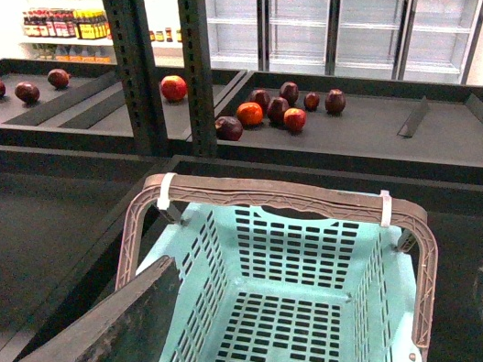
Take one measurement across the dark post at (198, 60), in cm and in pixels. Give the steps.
Actual size ≈ 5.2 cm
Edges: (184, 62), (209, 60)
Size in the image = sqrt((209 - 184)^2 + (62 - 60)^2) = 25 px
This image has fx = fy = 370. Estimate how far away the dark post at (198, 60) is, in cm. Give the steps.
Depth = focal length * actual size / size in the image = 370 * 5.2 / 25 = 77.0 cm
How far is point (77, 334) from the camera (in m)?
0.07
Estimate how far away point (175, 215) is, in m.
0.42
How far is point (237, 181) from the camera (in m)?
0.34
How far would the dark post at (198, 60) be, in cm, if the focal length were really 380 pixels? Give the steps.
Depth = focal length * actual size / size in the image = 380 * 5.2 / 25 = 79.0 cm
